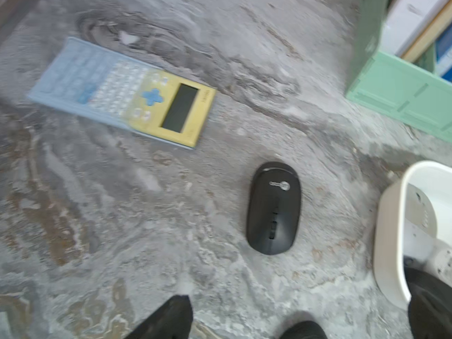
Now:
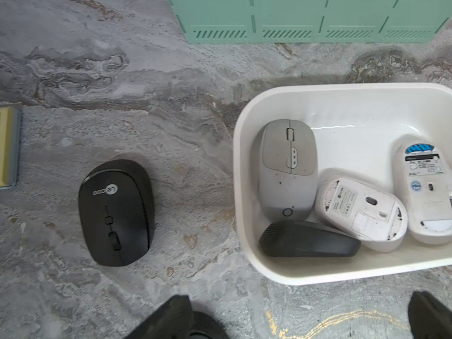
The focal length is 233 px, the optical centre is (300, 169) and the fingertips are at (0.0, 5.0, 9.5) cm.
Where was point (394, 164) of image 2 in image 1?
out of view
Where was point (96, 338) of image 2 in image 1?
[220, 314]
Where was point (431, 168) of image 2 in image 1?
out of view
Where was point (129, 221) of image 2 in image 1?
[288, 218]
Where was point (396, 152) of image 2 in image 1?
out of view
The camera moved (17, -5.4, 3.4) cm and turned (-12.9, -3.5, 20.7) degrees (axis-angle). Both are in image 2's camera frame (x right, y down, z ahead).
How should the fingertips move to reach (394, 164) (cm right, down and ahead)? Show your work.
Same point in image 1: out of view, so can't triangulate
Depth by eye ≈ 27.6 cm
Right of the camera ≈ 11.3 cm
Down from the camera ≈ -0.5 cm
Offset = (right, down, depth) − fingertips = (11.3, -0.5, 27.6) − (0.0, 5.0, 9.5) = (11.3, -5.5, 18.1) cm
Between the fingers? no
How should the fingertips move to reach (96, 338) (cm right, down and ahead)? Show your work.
Same point in image 1: (220, 314)
Lens distortion: small
Corrected for the turn = (220, 314) rotated by (12.9, 3.5, -20.7) degrees = (284, 262)
Disparity in x = 284 − 96 = 188 px
Pixels from centre = 284 − 300 = -16 px
Depth = (focal length × move right − pixels from centre × move ahead) ÷ disparity = (233 × 17 − (-16) × 3.4) ÷ 188 = (3961 − (-54.4)) ÷ 188 = 4015.4 ÷ 188 = 21.4 cm
Right of the camera ≈ -18.8 cm
Down from the camera ≈ 14.6 cm
Offset = (right, down, depth) − fingertips = (-18.8, 14.6, 21.4) − (0.0, 5.0, 9.5) = (-18.8, 9.6, 11.9) cm
Between the fingers? no
